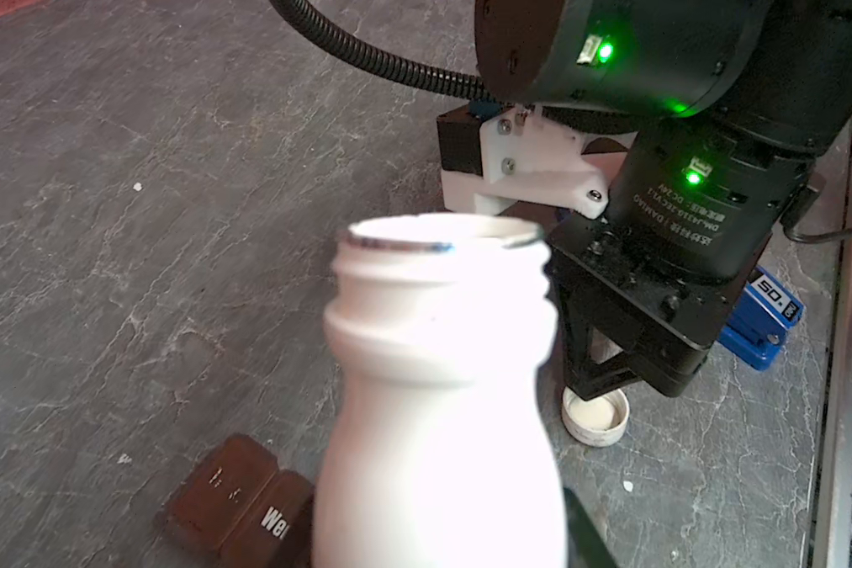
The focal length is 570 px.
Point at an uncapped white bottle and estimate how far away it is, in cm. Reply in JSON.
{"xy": [440, 442], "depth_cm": 6.4}
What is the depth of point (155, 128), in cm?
43.4
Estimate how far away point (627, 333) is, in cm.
20.6
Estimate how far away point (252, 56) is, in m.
0.510
